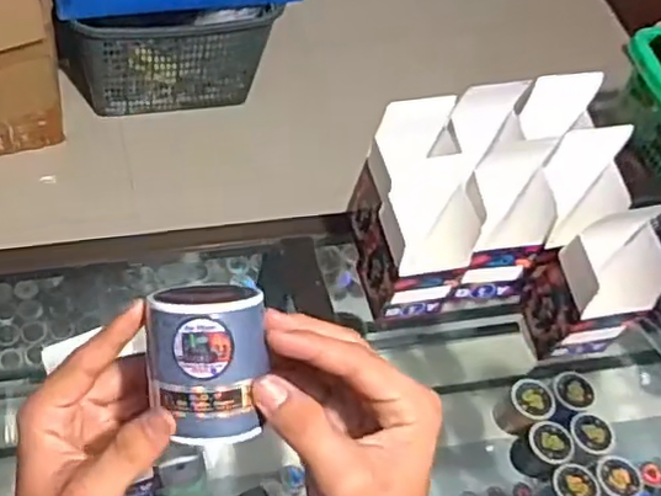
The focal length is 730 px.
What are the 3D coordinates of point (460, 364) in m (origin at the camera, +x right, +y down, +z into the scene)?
(0.226, 0.216, 1.391)

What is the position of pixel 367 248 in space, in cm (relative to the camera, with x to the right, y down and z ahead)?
(3.3, 0.2, 77.8)

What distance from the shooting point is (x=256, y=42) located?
6.546 ft

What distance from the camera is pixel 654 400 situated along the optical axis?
1.44 metres

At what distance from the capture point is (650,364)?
144.9 cm

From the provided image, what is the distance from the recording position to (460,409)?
1.35m

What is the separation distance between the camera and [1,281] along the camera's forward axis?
130.5cm

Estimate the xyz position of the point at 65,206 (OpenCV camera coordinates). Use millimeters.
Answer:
(-786, -126, 2089)

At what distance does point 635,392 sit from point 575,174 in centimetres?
79.6

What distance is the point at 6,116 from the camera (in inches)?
70.29

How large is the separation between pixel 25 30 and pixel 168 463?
1218 millimetres

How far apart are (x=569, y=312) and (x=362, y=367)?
430mm

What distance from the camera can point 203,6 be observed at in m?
1.87

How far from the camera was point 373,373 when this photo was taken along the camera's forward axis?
349mm

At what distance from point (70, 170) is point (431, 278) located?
1.60 meters

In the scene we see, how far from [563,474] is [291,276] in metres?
0.44

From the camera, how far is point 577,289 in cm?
72.1
